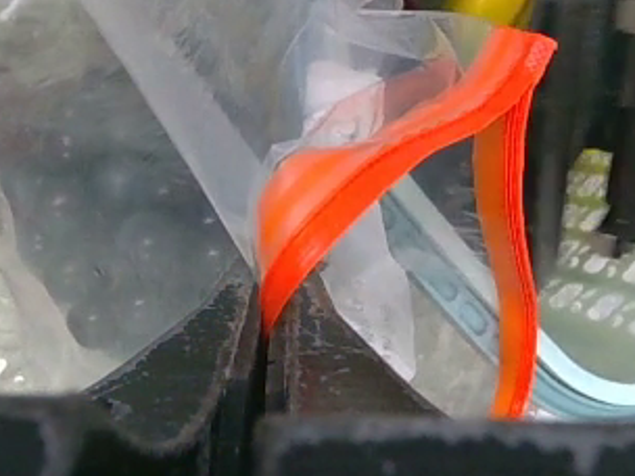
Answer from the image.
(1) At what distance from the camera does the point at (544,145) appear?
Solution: 0.225 m.
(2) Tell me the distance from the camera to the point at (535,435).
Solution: 0.041 m.
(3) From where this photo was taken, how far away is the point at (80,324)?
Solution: 0.378 m.
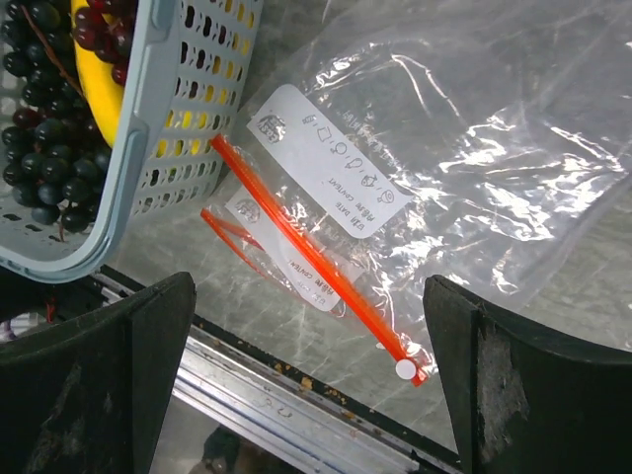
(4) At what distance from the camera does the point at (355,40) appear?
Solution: 0.334 m.
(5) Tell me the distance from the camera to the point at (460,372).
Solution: 0.110 m.
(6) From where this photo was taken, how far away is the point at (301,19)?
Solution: 0.343 m.
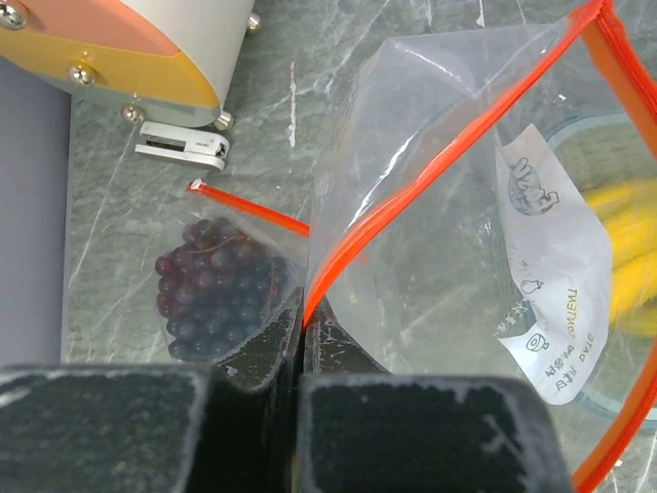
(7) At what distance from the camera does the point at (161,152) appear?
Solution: 0.453 m.
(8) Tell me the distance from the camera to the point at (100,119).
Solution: 0.498 m.
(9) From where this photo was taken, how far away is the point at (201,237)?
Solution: 0.405 m.
